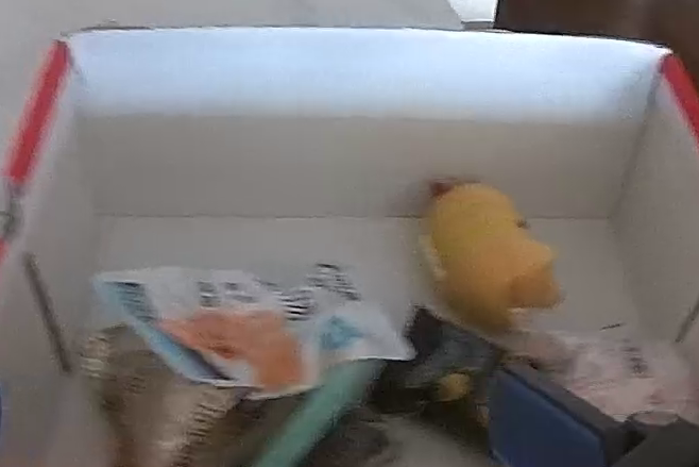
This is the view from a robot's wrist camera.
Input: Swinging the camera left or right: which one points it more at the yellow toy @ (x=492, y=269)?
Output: Right.
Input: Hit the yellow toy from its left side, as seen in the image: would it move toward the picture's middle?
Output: No.
